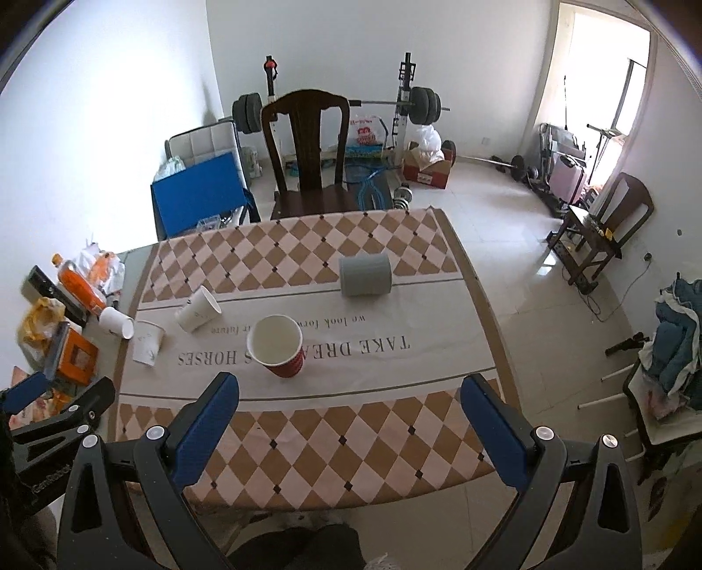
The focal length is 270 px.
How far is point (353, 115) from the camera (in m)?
1.853
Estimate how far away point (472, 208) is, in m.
1.955
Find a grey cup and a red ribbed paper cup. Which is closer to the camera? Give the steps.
Grey cup: pixel (364, 274), depth ≈ 53.1 cm
Red ribbed paper cup: pixel (274, 341), depth ≈ 43.8 cm
Depths: 43.8 < 53.1
Closer to the camera: red ribbed paper cup
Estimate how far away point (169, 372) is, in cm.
47.8
